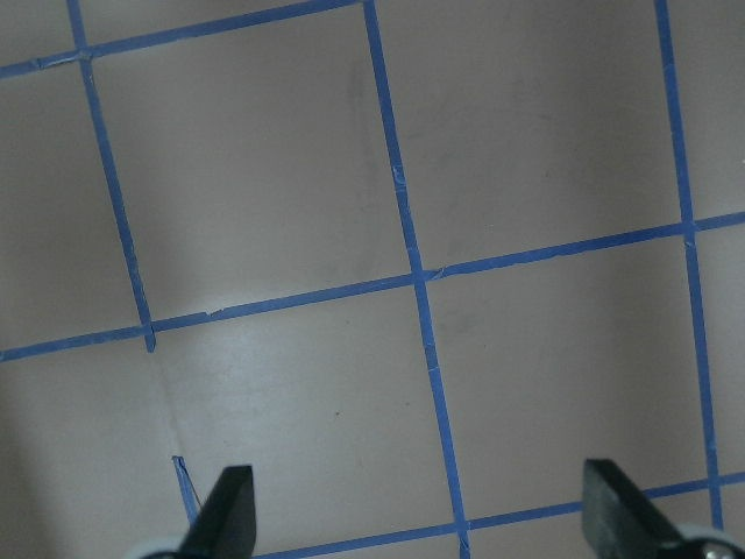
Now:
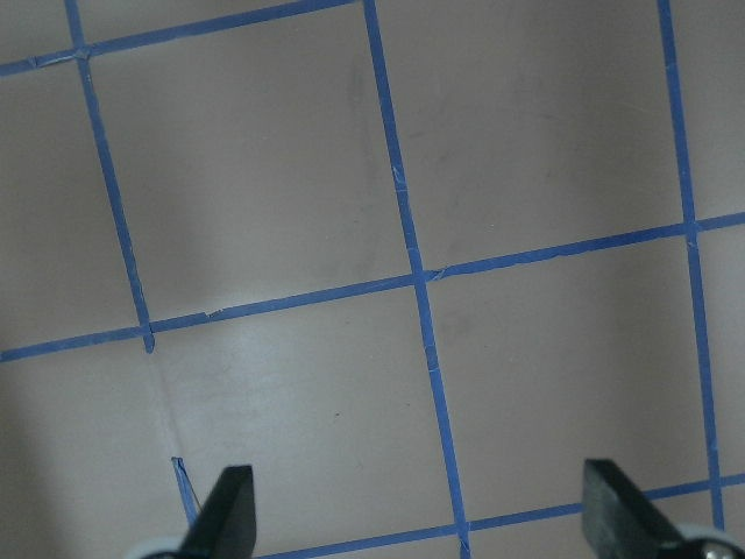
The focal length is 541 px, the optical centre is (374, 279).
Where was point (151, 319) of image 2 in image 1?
[153, 318]
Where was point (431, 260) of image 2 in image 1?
[430, 260]
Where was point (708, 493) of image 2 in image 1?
[707, 492]
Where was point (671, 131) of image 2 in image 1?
[668, 131]
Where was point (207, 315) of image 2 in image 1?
[208, 314]
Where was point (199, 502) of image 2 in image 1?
[200, 501]
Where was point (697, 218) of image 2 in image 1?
[695, 218]
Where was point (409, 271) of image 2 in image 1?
[408, 271]
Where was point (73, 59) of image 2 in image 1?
[76, 61]
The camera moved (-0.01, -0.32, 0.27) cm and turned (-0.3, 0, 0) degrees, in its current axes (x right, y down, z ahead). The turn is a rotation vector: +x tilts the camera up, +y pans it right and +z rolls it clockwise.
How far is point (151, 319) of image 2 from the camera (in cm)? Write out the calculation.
Match in image 1: (153, 318)
Lens distortion: small
With the camera's turn undone = (153, 318) rotated by (0.3, 0, 0) degrees = (153, 315)
Parallax in y = 315 − 319 = -4 px, too small to triangulate
Depth by eye ≈ 48.3 cm
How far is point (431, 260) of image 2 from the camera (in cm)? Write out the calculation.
Match in image 1: (430, 260)
Lens distortion: small
With the camera's turn undone = (430, 260) rotated by (0.3, 0, 0) degrees = (430, 257)
Parallax in y = 257 − 260 = -3 px, too small to triangulate
Depth by eye ≈ 47.4 cm
